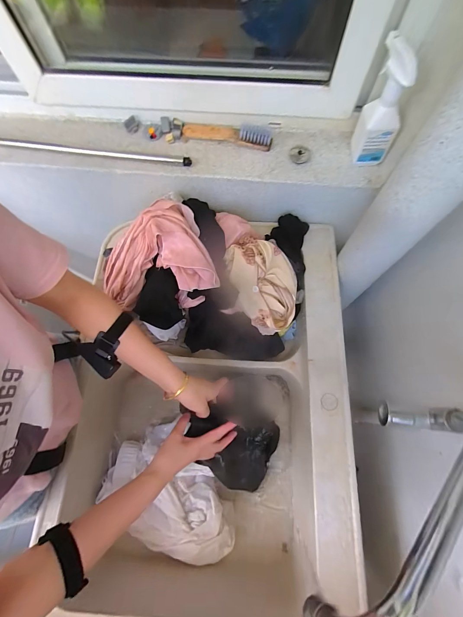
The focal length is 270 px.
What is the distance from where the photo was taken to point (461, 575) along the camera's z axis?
1.283 ft

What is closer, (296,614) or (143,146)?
(296,614)

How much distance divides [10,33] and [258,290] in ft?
2.141

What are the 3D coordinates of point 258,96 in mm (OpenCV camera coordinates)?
(55, -435, 561)

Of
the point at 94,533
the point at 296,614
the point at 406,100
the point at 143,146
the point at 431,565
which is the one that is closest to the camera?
the point at 431,565

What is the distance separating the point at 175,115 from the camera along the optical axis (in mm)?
614

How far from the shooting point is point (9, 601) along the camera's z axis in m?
0.273

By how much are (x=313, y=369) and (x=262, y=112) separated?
56.7cm

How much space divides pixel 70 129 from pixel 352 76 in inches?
24.61

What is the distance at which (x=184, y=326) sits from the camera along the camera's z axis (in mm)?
656

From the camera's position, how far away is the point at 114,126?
2.095ft

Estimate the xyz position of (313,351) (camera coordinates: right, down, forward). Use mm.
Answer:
(184, 98, 614)

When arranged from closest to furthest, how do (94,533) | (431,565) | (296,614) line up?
(431,565), (94,533), (296,614)

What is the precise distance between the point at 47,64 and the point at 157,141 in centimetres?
24.9

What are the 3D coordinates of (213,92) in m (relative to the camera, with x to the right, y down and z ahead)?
(-0.037, -0.443, 0.560)

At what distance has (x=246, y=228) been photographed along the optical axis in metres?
0.598

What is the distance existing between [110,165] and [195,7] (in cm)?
138.2

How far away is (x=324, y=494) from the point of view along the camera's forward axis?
52.8 cm

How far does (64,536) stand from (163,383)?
0.734 ft

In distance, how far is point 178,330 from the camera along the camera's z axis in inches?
25.67

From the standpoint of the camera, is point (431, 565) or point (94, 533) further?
point (94, 533)

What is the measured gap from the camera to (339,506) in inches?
20.12

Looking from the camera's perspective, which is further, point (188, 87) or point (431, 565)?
point (188, 87)
